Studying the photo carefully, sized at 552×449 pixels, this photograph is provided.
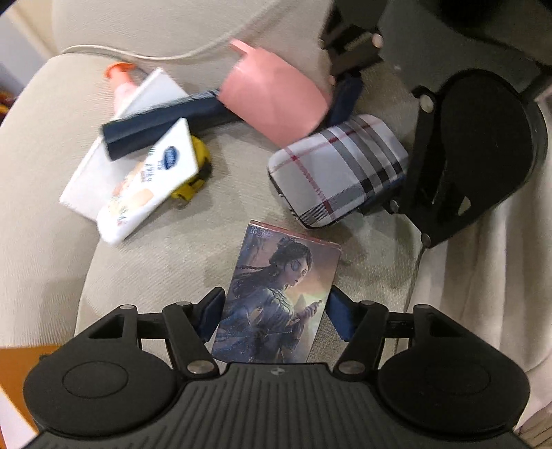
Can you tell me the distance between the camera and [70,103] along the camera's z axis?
0.512ft
